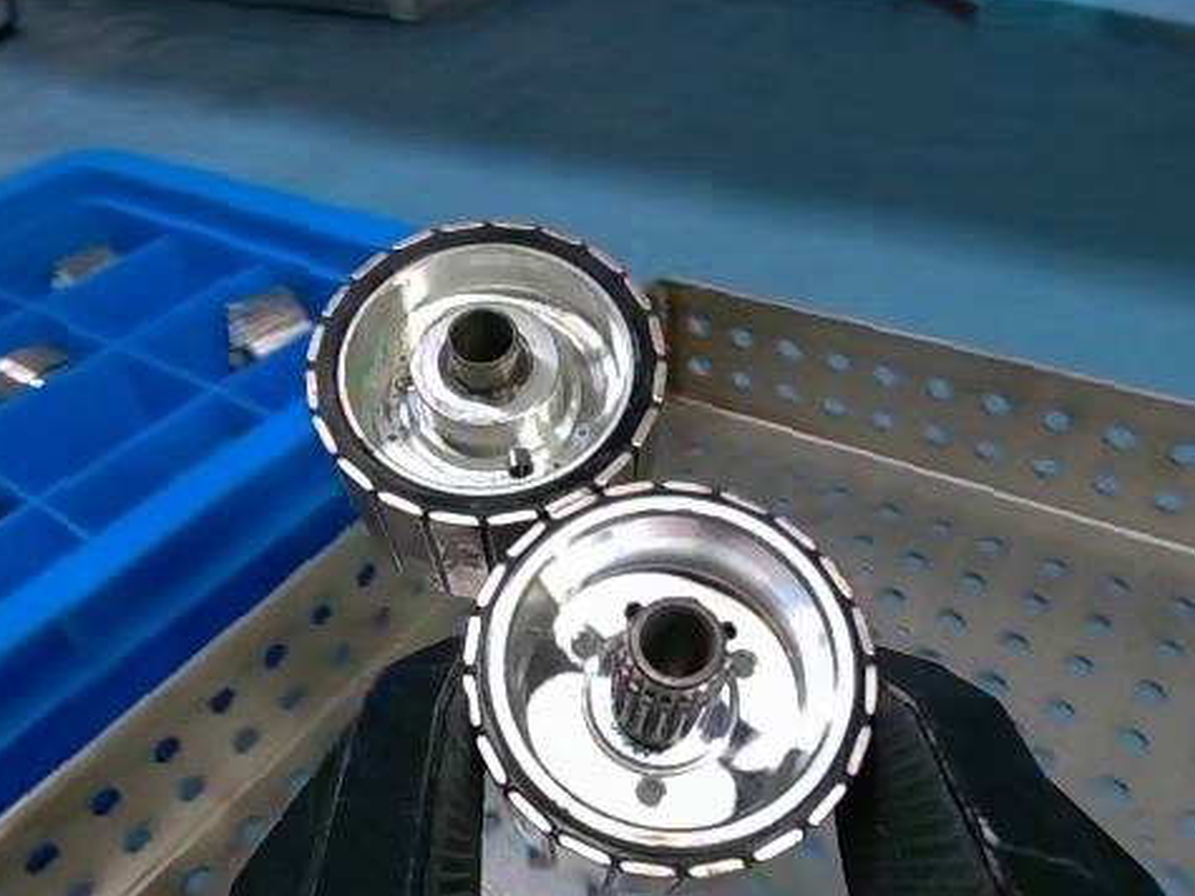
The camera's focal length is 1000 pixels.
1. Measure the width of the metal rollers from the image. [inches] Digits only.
1.3
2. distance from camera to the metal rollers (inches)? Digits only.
3.0
